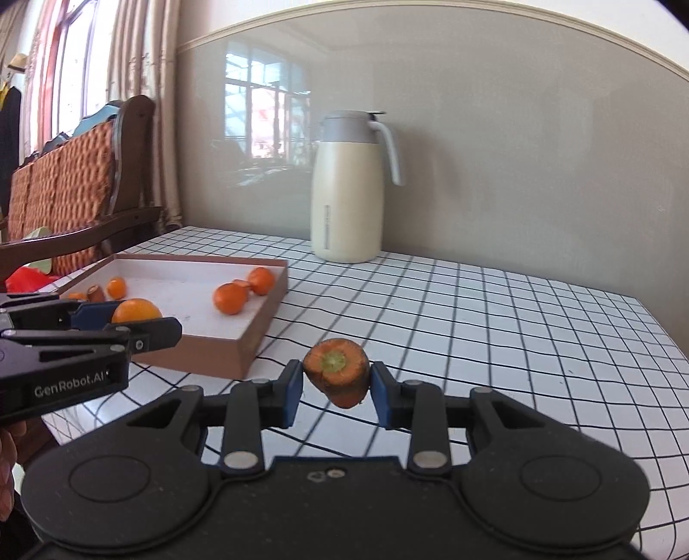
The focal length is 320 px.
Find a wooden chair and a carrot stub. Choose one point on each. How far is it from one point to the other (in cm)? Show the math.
Wooden chair: pixel (82, 181), depth ≈ 70.4 cm
Carrot stub: pixel (337, 379), depth ≈ 13.3 cm
Gap in the image plane ≈ 85.8 cm
Depth gap = 70.4 − 13.3 = 57.1 cm
Distance = √(gap in the image plane² + depth gap²) = √(85.8² + 57.1²) = 103.1 cm
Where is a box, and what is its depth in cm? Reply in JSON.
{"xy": [254, 336], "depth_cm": 31.6}
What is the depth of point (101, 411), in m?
0.219
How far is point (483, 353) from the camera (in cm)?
33.1
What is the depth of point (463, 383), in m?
0.286
